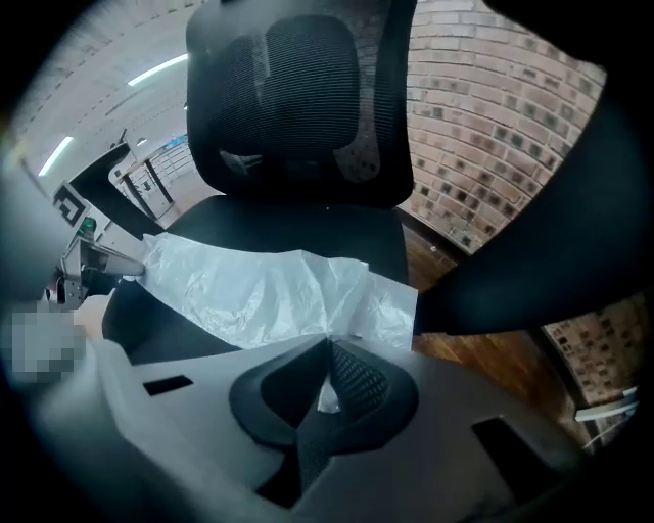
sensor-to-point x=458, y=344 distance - 0.451 meters
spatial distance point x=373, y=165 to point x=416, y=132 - 0.626 meters
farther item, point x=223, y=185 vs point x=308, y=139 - point x=223, y=185
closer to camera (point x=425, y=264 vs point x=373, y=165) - point x=373, y=165
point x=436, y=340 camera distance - 0.480 meters
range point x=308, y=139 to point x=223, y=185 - 0.254 meters
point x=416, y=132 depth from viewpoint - 0.527 meters
